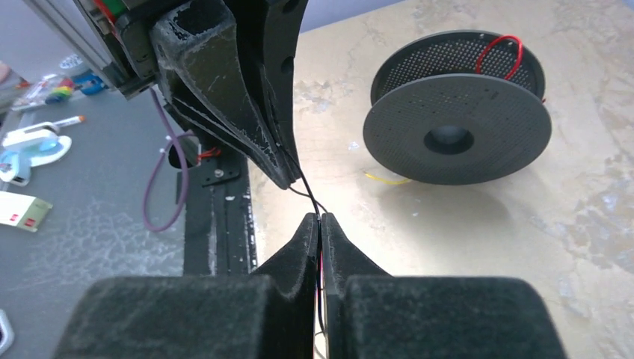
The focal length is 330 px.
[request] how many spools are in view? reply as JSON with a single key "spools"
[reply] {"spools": 1}
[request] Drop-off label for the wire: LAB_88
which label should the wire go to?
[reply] LAB_88
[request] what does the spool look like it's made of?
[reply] Dark plastic
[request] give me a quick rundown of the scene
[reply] Black gripper fingers at the bottom are close to a thin dark wire hanging near a black robot-like part. To the right, a dark round object with wide flanges lies on a pale, stained surface. The left side is a grey area with a purple cable and some blurry bits and pieces.
[request] Set the gripper width for the black spool at <456, 131>: how wide is it? In cm, please. Leave out the unit.
[reply] 16.4
